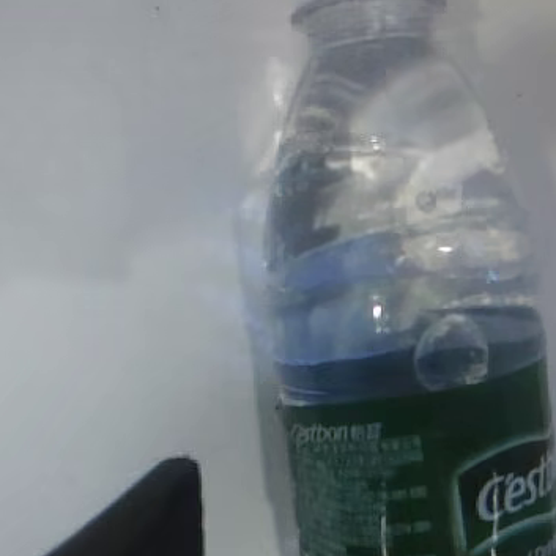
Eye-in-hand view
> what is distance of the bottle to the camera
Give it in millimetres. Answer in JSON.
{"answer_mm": 149}
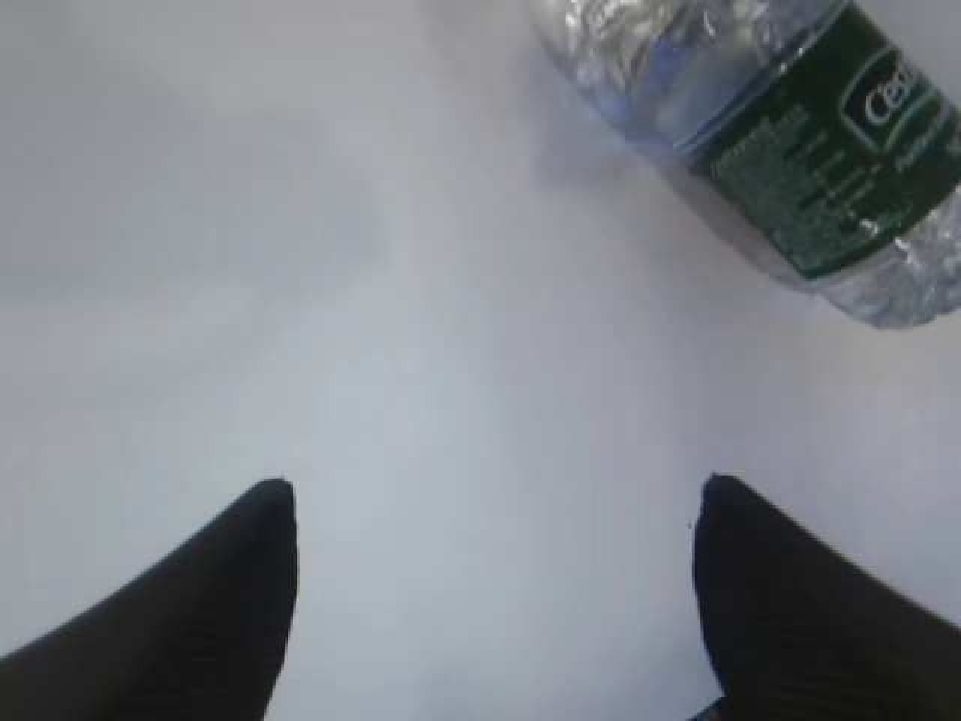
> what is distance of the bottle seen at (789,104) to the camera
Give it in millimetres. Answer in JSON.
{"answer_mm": 190}
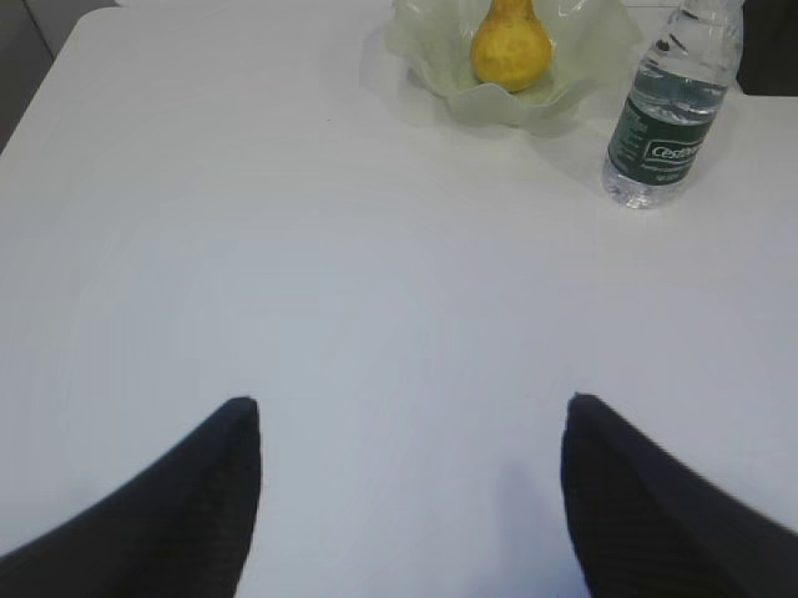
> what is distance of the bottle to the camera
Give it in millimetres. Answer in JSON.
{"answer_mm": 367}
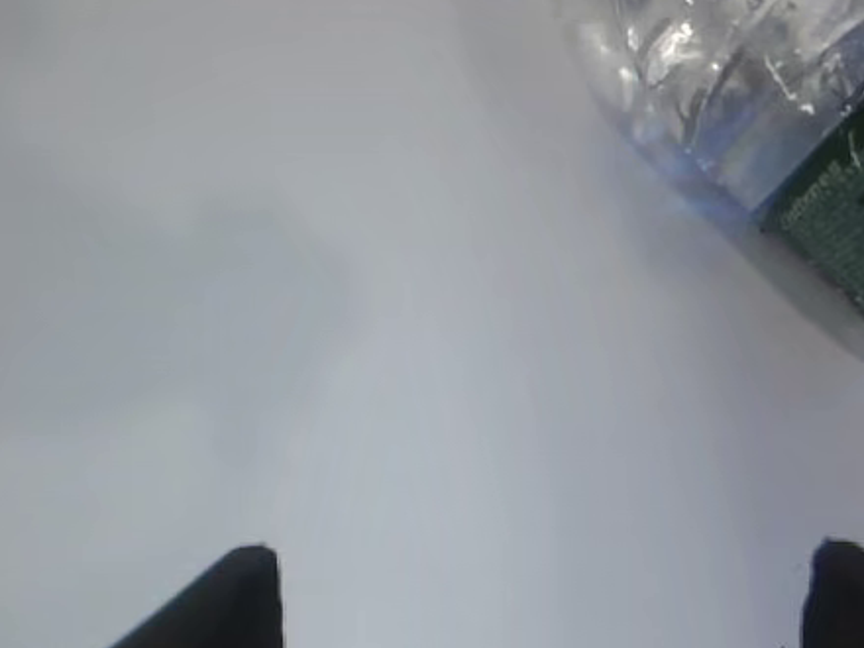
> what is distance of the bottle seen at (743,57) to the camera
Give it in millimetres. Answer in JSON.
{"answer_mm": 248}
